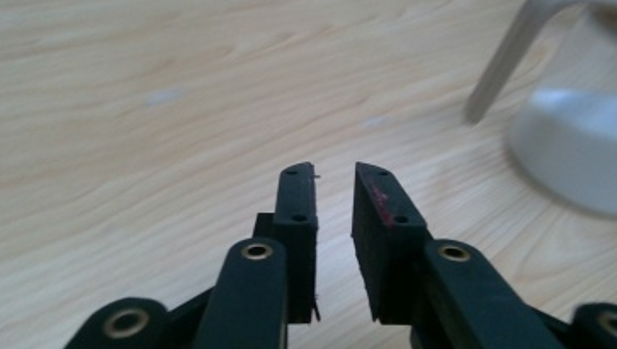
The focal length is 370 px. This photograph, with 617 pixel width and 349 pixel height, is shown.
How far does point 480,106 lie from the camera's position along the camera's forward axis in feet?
0.59

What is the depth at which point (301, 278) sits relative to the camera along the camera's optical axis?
0.258ft

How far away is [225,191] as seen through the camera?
0.17m

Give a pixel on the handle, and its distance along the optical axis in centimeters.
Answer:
[514,46], 16.0 centimeters

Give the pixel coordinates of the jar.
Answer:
[590,140]

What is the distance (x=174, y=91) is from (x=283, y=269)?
0.617 ft

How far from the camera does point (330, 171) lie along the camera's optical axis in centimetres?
19.4

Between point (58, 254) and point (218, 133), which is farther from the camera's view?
point (218, 133)

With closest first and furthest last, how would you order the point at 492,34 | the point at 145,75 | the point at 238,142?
1. the point at 238,142
2. the point at 145,75
3. the point at 492,34

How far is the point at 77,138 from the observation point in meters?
0.18

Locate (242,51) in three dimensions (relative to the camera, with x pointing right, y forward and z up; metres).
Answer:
(-0.048, 0.267, 0.089)

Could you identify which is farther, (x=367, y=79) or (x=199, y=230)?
(x=367, y=79)

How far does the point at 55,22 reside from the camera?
0.26 meters

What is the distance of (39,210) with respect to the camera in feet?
0.50

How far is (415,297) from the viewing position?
78 mm

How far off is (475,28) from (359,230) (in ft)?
1.11

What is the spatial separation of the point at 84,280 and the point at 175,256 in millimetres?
34

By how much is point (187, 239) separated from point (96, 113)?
0.333 ft

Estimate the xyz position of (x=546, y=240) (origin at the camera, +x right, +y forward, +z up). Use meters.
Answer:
(0.115, 0.181, -0.032)
